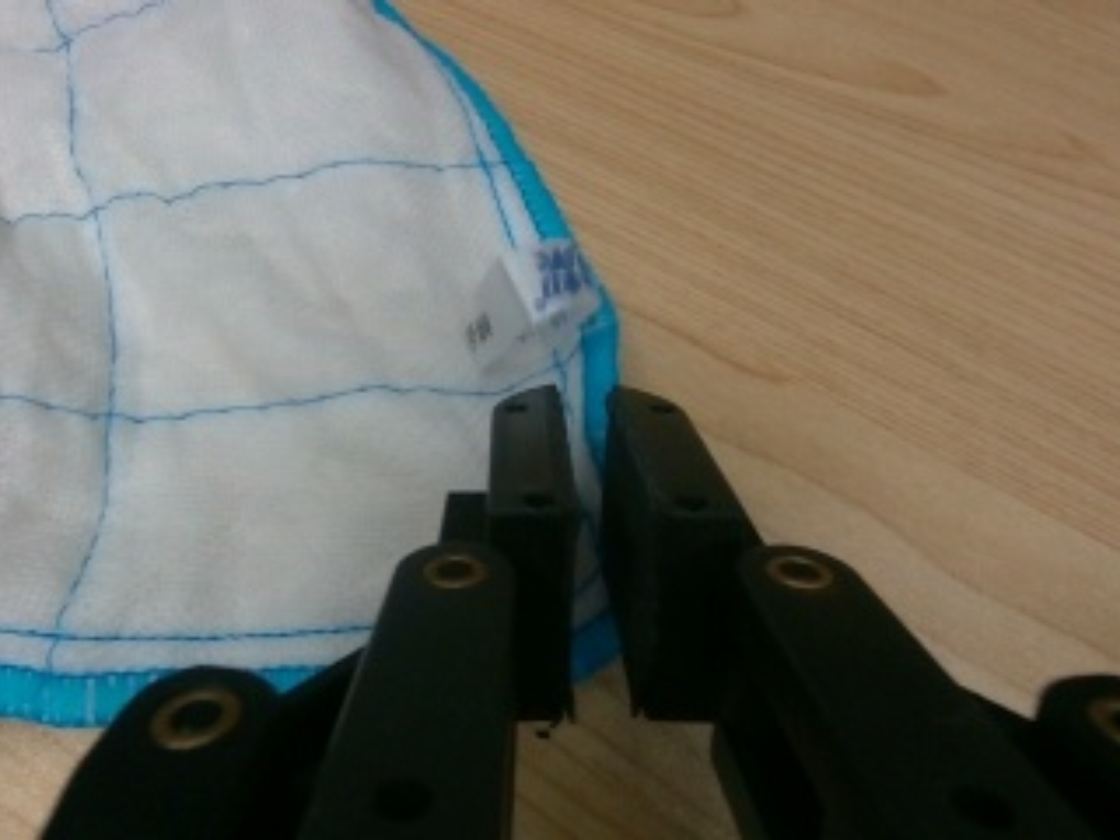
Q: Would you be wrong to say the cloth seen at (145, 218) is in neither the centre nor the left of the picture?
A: yes
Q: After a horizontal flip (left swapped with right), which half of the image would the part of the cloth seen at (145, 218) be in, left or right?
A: right
